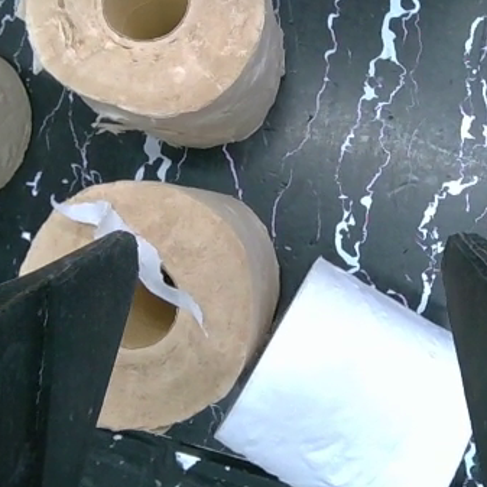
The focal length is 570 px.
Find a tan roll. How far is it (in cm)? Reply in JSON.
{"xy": [148, 13], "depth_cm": 28.9}
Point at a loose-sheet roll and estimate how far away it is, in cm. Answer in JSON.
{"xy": [350, 411], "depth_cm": 25.2}
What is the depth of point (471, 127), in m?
0.360
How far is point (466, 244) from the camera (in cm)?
13.0
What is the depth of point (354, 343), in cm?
26.3
